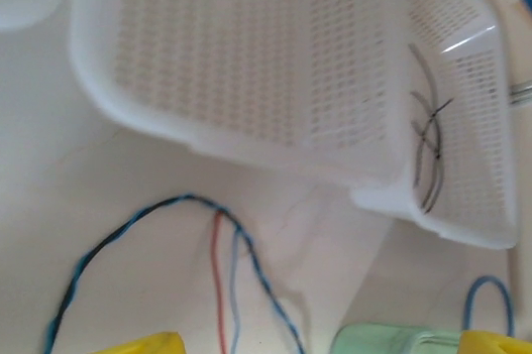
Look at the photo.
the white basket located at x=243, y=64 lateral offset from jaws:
left 7.0cm
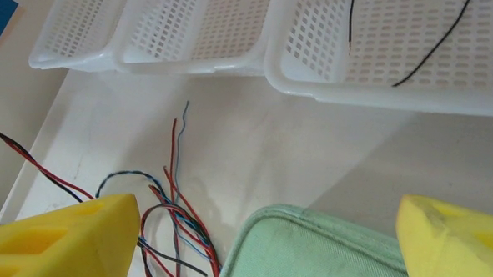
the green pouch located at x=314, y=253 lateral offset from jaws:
right 3.6cm
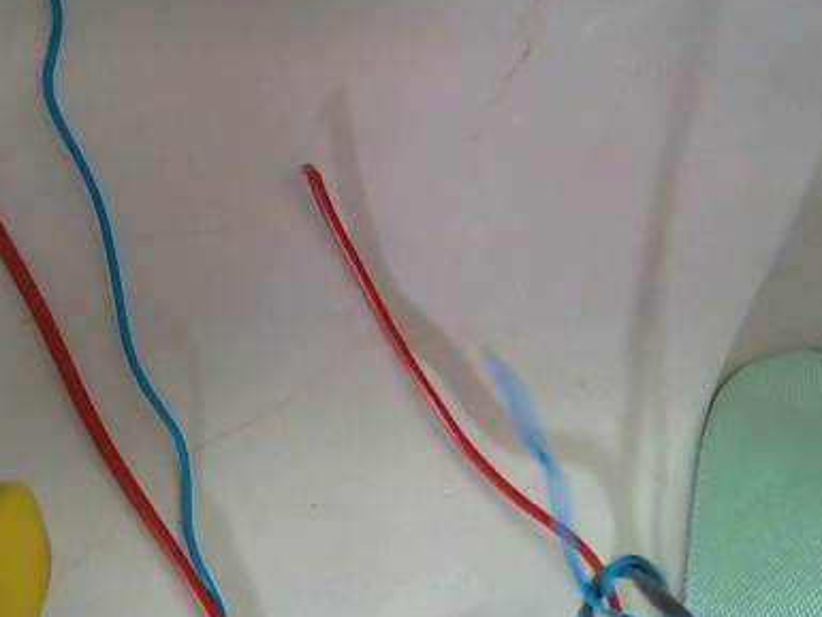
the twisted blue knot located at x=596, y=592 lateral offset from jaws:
right 4.7cm
